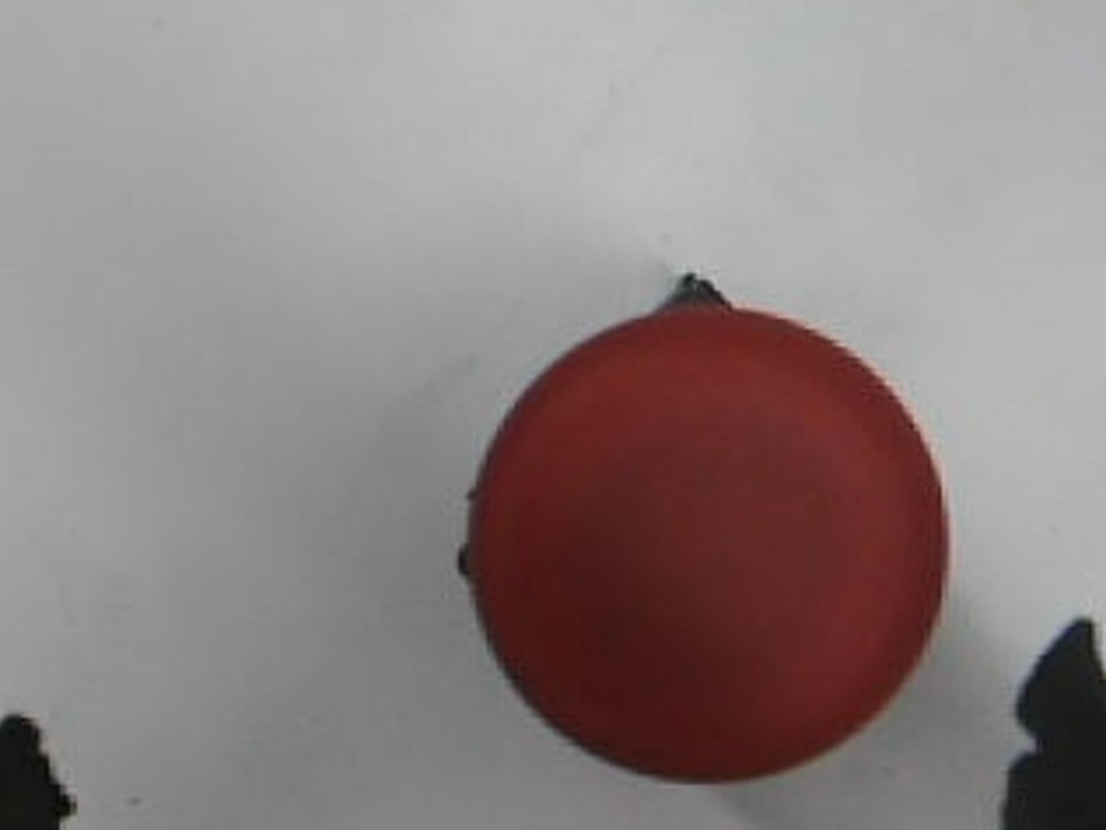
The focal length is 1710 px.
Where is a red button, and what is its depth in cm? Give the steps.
Location: (708, 513)
Edge pixels: (499, 650), (922, 438)
Apparent size = sqrt((922 - 499)**2 + (650 - 438)**2) = 473 px
Real size ~ 3.7 cm
Distance from the camera = focal length * real size / apparent size = 1710 * 3.7 / 473 = 13.4 cm
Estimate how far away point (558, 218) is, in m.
0.21
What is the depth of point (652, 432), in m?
0.13
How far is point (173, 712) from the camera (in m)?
0.21
